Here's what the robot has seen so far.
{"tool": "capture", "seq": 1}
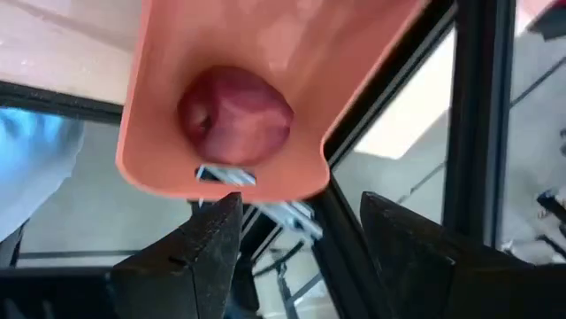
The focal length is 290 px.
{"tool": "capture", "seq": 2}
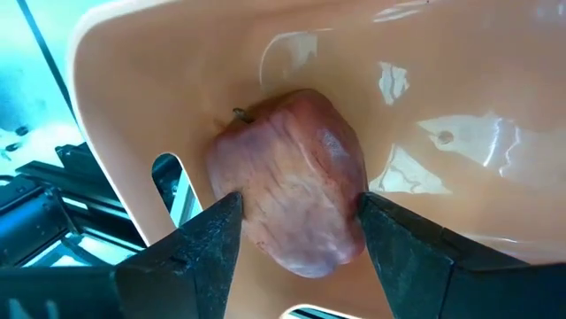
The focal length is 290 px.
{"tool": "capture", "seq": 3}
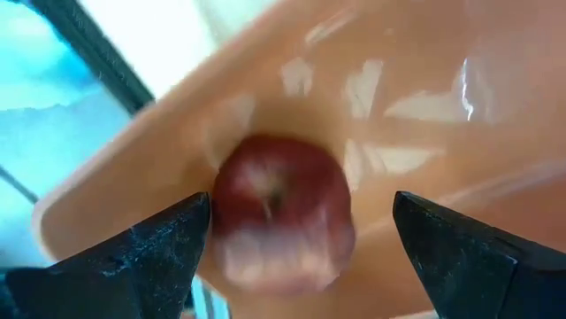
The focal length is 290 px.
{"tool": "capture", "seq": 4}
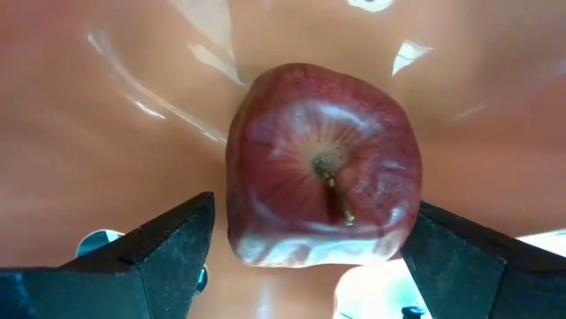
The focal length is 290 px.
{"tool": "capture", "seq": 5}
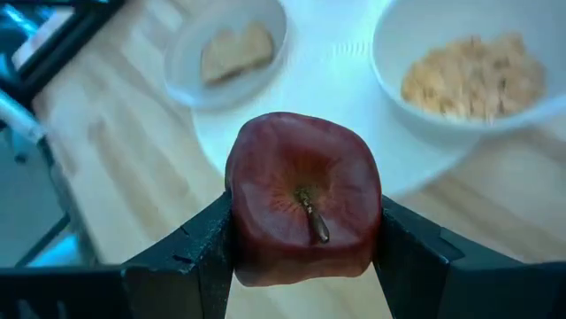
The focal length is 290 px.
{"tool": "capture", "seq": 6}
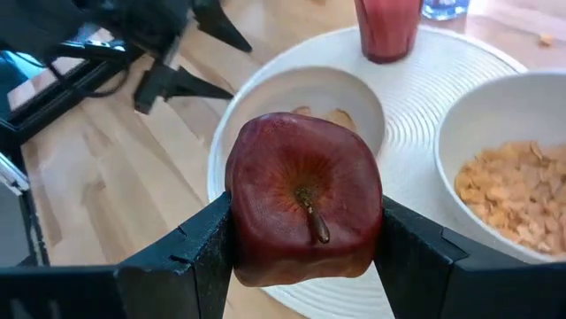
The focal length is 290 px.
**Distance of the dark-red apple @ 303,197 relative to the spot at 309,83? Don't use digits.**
twelve inches

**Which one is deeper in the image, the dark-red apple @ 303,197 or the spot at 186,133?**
the spot at 186,133

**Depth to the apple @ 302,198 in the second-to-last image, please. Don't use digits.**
four inches

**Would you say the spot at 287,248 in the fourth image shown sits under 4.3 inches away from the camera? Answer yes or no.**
yes

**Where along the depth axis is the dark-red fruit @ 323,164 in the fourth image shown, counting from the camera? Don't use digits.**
three inches

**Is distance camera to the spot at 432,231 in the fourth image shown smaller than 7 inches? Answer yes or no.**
yes

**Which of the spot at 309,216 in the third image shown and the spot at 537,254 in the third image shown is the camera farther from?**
the spot at 309,216 in the third image shown

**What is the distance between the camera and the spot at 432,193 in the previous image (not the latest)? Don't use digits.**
ten inches

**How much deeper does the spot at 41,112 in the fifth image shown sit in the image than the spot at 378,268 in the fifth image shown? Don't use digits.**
seventeen inches

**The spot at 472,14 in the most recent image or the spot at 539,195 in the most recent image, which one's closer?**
the spot at 539,195 in the most recent image

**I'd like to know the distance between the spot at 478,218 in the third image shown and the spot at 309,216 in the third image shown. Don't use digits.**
four inches

